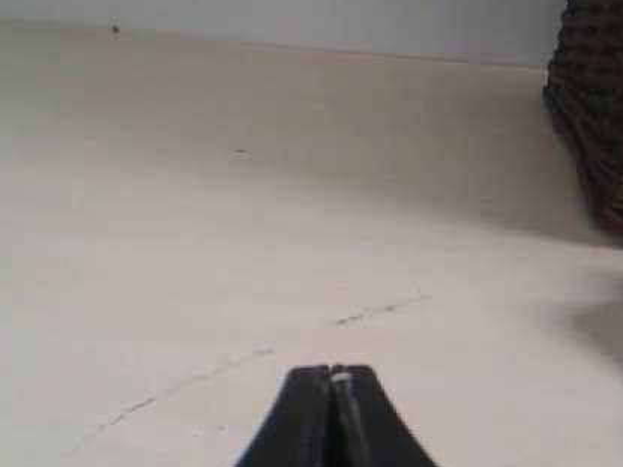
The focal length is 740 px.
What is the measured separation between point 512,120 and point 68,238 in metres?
0.341

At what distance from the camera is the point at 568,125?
1.771 ft

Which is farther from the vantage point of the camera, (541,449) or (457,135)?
(457,135)

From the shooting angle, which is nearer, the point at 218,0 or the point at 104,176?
the point at 104,176

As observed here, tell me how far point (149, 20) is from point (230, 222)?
1.013 feet

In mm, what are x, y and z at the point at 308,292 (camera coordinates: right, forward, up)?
(-2, 399, -32)

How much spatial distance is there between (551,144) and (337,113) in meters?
0.162

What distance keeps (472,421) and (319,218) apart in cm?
16.7

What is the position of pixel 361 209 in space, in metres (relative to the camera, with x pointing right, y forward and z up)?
(0.031, 0.466, 0.015)

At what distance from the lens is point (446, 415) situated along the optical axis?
1.102 ft

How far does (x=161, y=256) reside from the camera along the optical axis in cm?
41.8

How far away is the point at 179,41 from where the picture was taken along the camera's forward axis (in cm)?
66.3

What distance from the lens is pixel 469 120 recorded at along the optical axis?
1.871 ft

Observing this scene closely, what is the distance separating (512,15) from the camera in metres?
0.632

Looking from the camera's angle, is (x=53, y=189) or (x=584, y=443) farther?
(x=53, y=189)

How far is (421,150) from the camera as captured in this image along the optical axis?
52.8cm

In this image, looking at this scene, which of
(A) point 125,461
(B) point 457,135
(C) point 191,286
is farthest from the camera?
(B) point 457,135

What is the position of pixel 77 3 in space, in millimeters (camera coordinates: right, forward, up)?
(-211, 672, 208)

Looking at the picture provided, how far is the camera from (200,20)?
0.667 m

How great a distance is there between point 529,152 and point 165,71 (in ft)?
0.977

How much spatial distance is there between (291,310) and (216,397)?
2.66 inches

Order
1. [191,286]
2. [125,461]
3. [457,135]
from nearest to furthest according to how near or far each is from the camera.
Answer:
[125,461], [191,286], [457,135]

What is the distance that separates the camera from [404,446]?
3.53 inches
